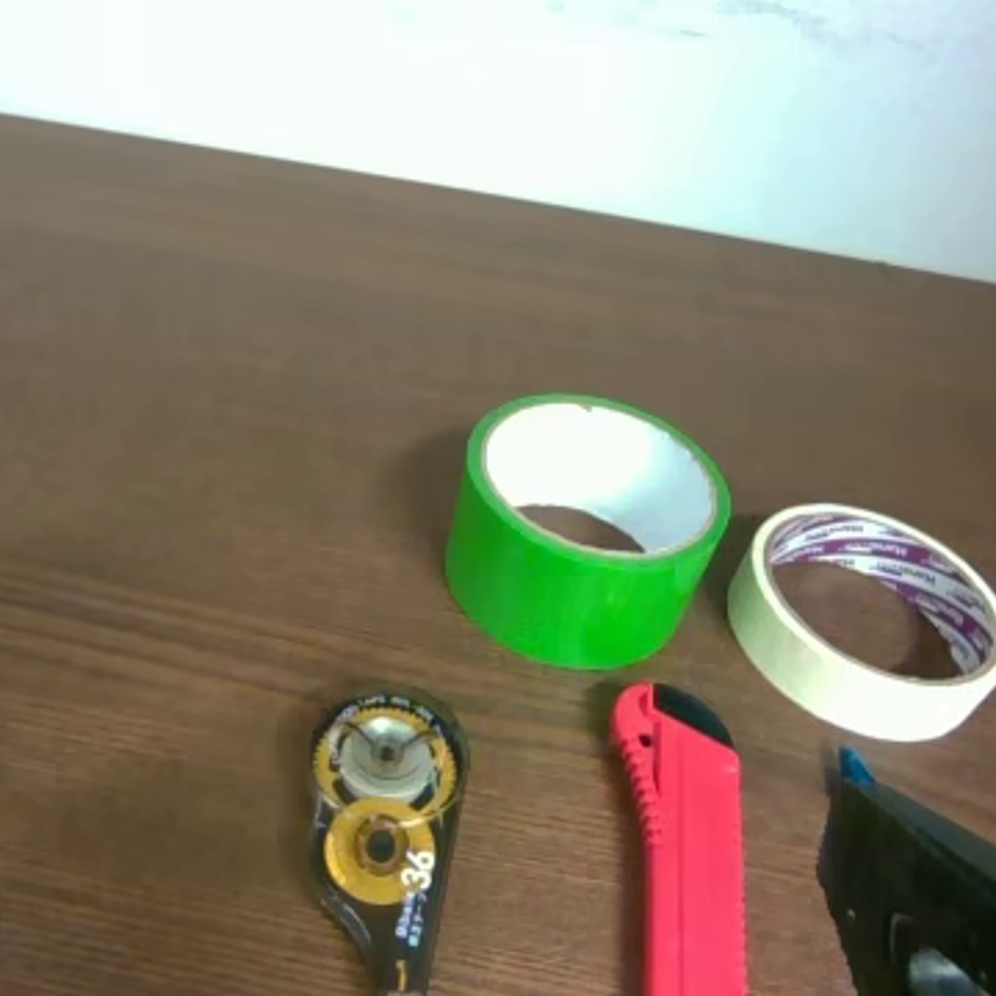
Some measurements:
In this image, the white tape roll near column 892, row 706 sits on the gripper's right.
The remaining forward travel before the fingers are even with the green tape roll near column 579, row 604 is 17.0 centimeters.
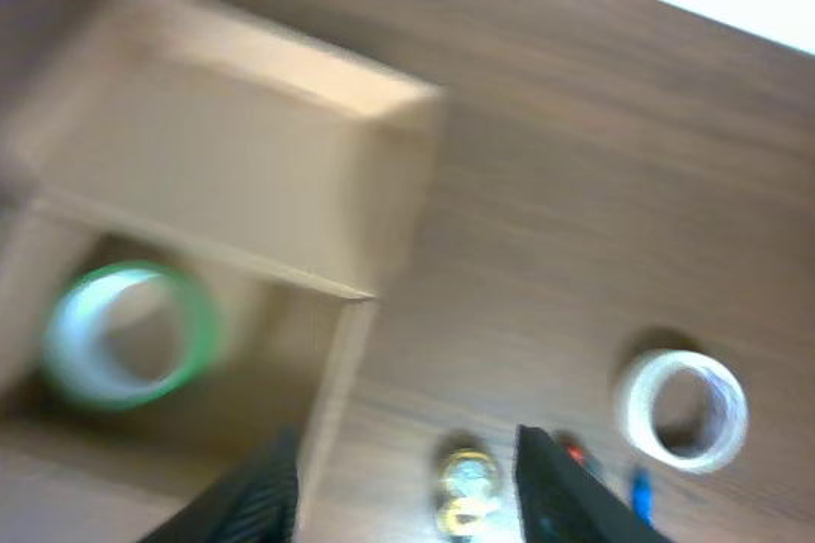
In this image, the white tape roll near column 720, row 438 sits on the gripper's right.
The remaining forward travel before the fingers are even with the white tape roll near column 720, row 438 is 23.0 centimeters.
